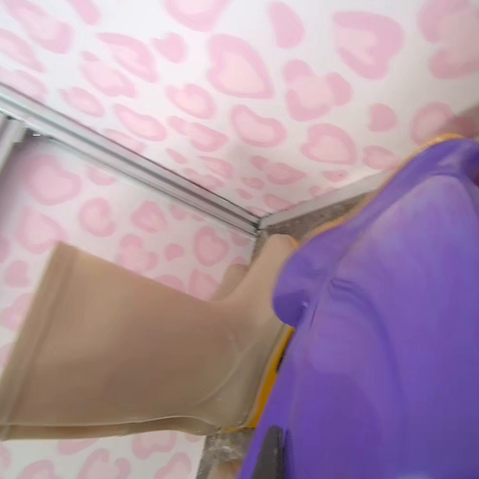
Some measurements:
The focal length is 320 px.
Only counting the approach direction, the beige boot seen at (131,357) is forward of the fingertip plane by 0.172 m.
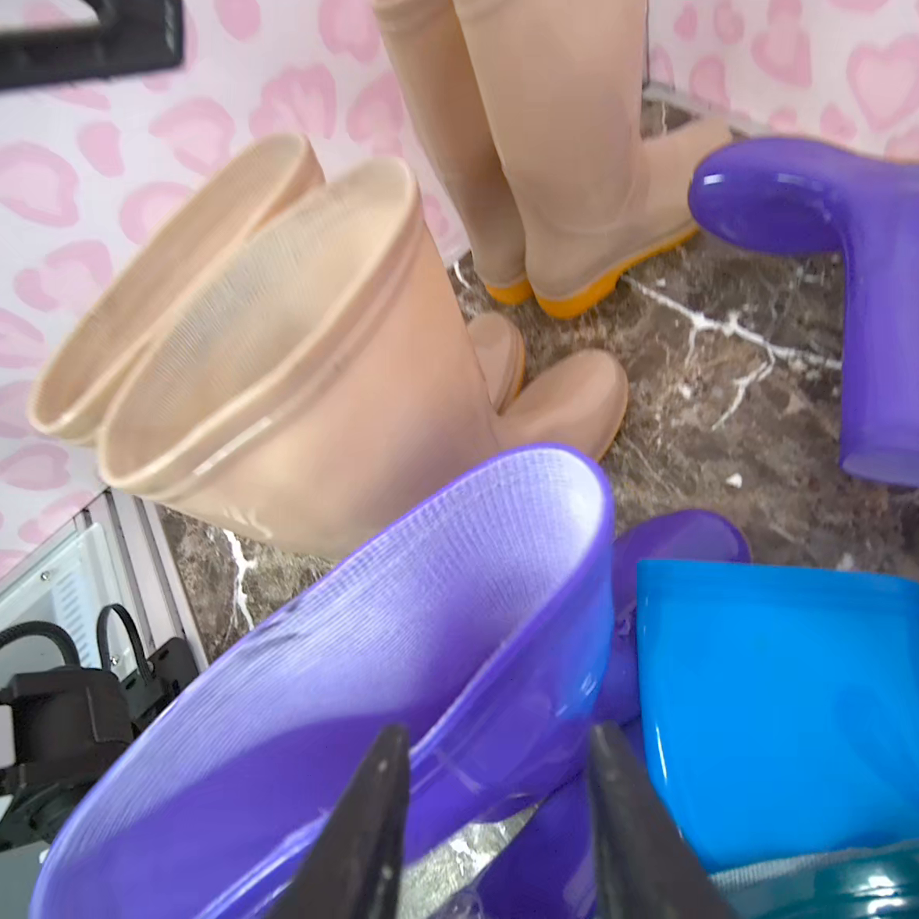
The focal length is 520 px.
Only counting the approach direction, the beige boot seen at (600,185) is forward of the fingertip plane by 0.391 m.
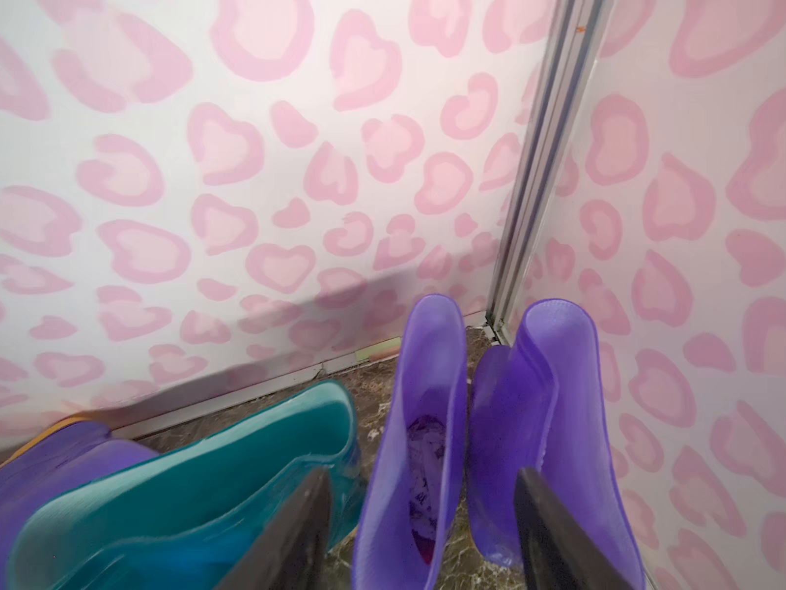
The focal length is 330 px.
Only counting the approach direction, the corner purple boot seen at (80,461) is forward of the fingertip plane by 0.155 m.
